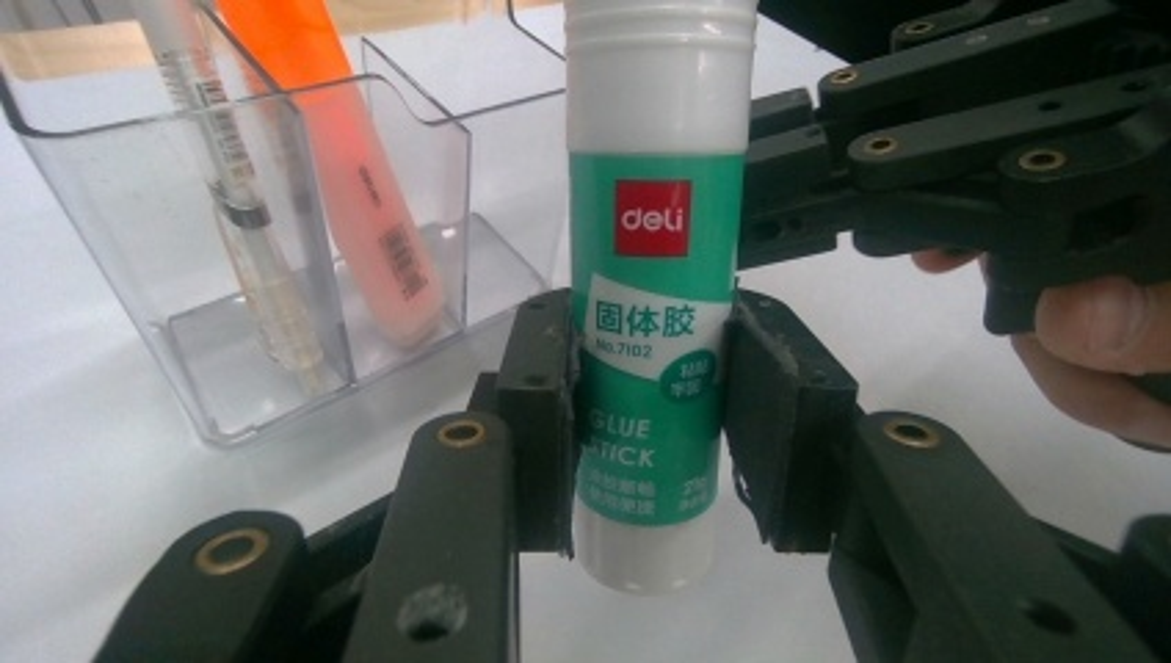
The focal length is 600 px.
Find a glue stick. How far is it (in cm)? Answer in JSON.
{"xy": [655, 51], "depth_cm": 7.6}
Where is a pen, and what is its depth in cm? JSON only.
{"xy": [249, 258], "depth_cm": 13.5}
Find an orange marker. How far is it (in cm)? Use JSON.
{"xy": [285, 34], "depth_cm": 14.5}
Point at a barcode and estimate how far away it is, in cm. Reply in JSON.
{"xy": [396, 241], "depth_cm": 16.1}
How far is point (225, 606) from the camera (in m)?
0.050
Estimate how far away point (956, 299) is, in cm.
27.6
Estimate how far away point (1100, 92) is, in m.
0.090
